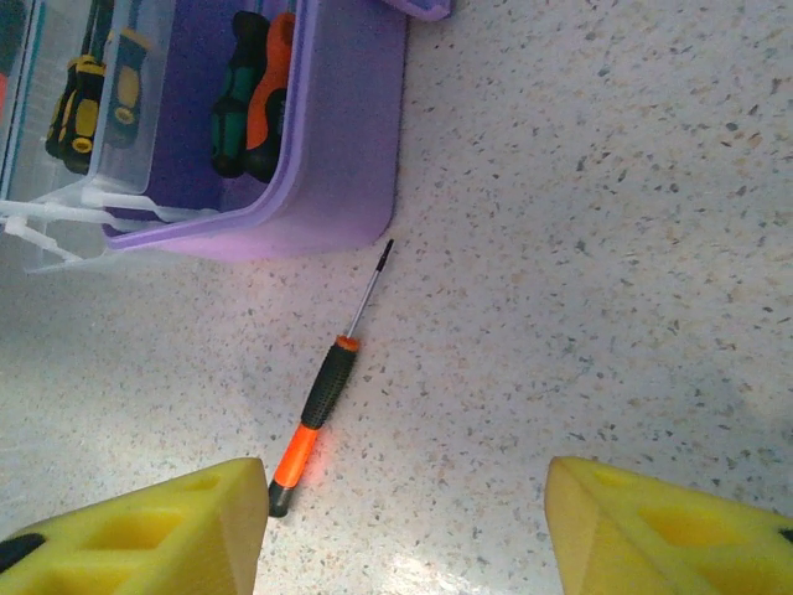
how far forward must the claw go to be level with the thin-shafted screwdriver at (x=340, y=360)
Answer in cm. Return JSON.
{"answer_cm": 12.1}
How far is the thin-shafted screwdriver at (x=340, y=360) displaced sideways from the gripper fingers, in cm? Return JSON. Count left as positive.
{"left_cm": 2.9}
